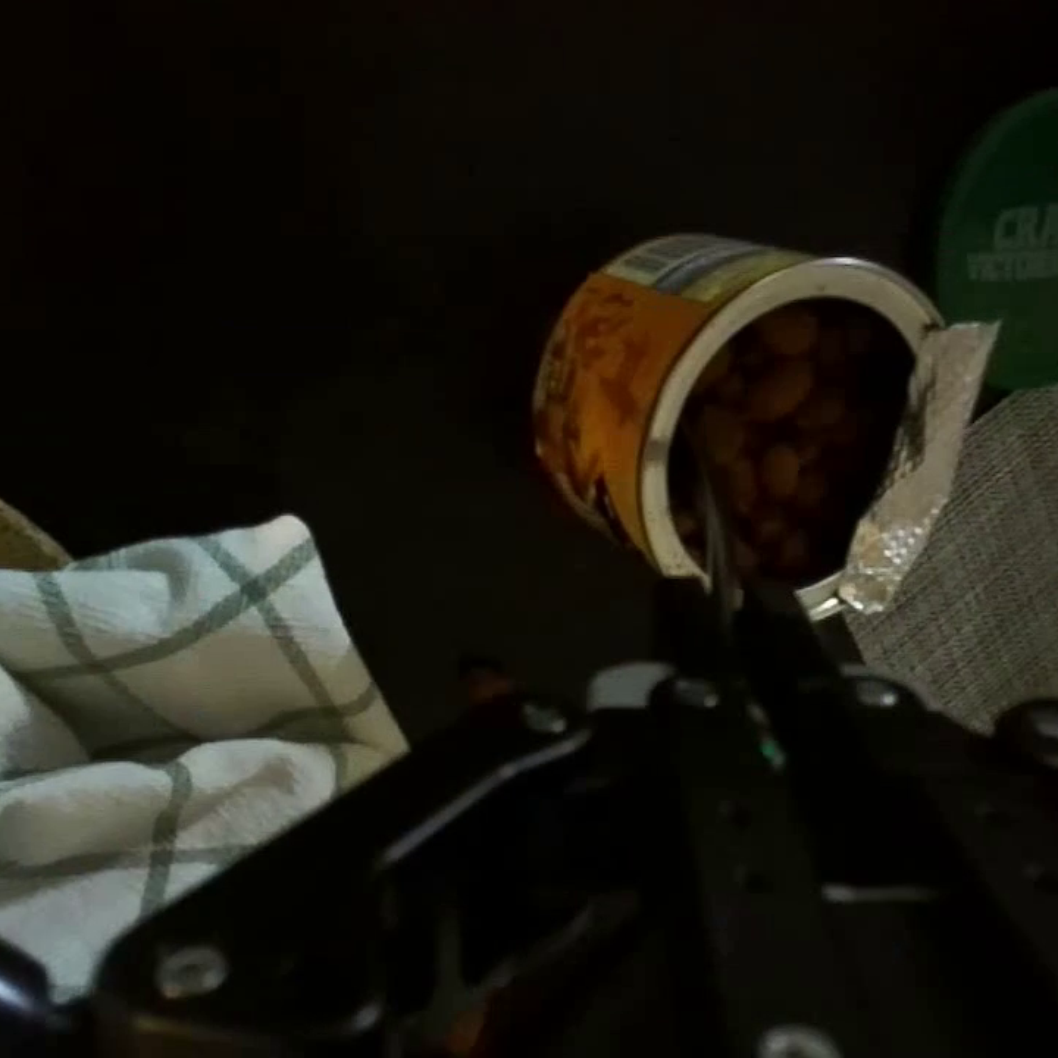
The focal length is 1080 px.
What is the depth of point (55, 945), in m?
0.204
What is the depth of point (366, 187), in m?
0.246
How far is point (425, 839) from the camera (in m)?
0.099
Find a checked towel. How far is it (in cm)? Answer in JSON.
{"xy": [49, 732], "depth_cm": 22.8}
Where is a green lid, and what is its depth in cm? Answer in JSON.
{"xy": [1048, 252], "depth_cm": 32.0}
